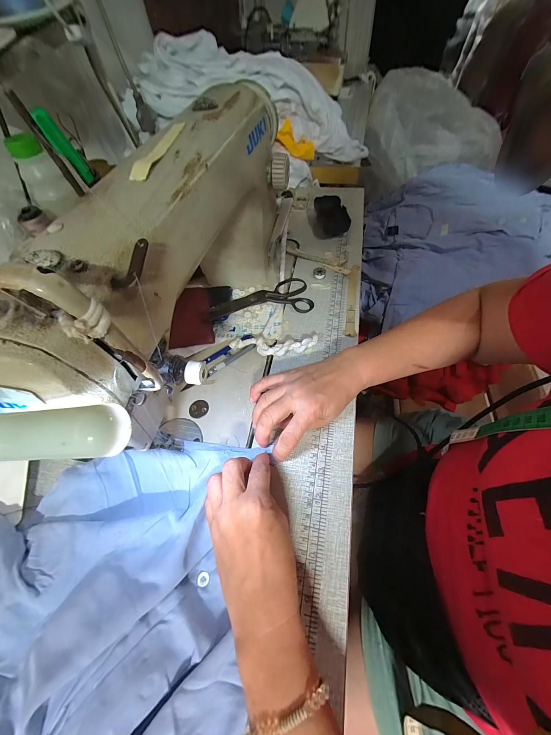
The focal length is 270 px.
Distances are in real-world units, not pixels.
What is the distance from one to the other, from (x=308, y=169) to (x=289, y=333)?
1.525 feet

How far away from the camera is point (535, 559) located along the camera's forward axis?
190mm

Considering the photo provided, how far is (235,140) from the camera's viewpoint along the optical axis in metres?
0.281

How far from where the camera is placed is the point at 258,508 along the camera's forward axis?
0.210 m

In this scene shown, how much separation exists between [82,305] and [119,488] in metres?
0.228

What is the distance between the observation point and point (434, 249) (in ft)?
1.855

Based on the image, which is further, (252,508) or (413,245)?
(413,245)

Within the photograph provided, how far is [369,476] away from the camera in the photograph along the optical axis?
425 mm

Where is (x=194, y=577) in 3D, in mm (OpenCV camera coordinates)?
(-73, 189, 241)

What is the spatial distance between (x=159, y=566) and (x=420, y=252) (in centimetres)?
66.5

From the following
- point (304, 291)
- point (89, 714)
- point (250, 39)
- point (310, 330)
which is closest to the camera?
point (89, 714)

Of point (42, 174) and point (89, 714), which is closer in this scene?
point (89, 714)

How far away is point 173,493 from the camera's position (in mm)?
281

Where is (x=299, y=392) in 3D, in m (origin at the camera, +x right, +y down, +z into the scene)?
(0.025, 0.026, 0.277)

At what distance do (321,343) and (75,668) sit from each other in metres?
0.364

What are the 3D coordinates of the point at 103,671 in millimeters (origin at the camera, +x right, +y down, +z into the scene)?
(-120, 212, 187)

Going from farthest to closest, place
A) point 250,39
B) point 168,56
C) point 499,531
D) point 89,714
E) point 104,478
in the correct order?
point 250,39 → point 168,56 → point 104,478 → point 499,531 → point 89,714

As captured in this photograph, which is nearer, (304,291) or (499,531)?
(499,531)

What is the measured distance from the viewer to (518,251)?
500mm

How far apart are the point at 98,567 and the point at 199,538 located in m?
0.081

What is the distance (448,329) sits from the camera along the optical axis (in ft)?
1.053

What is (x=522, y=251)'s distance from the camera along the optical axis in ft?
1.634

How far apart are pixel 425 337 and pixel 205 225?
27.2cm
